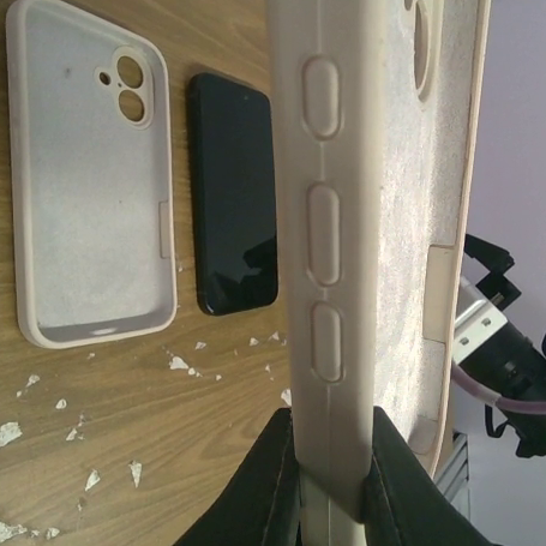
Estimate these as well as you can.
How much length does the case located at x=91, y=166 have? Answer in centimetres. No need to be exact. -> 15 centimetres
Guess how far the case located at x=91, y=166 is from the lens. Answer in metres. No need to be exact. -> 0.22 metres
